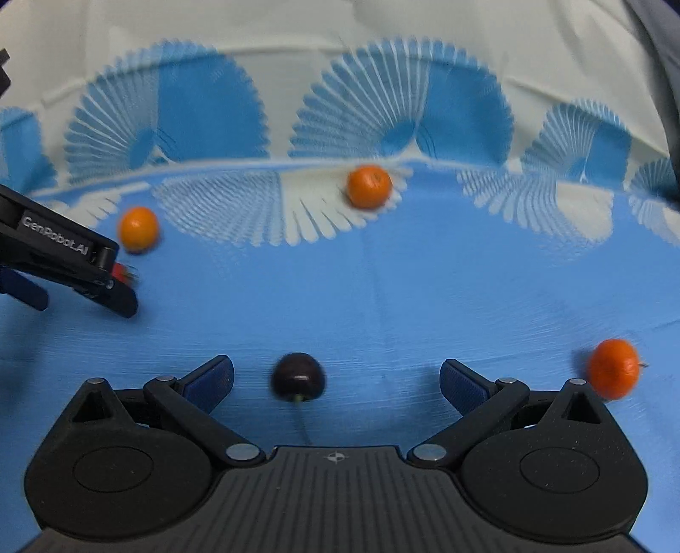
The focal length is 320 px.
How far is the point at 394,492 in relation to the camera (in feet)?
0.151

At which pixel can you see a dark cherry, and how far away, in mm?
(298, 377), 141 mm

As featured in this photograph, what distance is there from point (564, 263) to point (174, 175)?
15.77 inches

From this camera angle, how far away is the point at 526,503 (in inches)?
1.46

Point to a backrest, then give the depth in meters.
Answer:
(298,51), 0.265 meters

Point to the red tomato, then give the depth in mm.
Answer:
[123, 272], 188 mm

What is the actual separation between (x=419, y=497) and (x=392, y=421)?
0.103 m

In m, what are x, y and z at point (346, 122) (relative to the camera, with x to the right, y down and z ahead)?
(0.010, -0.174, 0.312)

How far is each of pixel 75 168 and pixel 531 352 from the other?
502 millimetres

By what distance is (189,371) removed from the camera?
6.25 inches

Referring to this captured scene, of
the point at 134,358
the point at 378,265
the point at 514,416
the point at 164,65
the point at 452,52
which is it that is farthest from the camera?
the point at 452,52

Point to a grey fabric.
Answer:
(667,62)

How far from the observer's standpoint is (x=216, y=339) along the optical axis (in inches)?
6.88

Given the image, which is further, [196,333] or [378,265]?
[378,265]

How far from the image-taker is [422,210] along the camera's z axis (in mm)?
267

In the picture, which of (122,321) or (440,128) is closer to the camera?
(122,321)

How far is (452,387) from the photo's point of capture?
0.118m

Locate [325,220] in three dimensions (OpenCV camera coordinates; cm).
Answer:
(-0.9, -5.2, 25.5)

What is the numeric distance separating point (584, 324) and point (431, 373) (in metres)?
0.131

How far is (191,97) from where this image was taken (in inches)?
10.77

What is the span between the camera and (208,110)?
0.286 metres
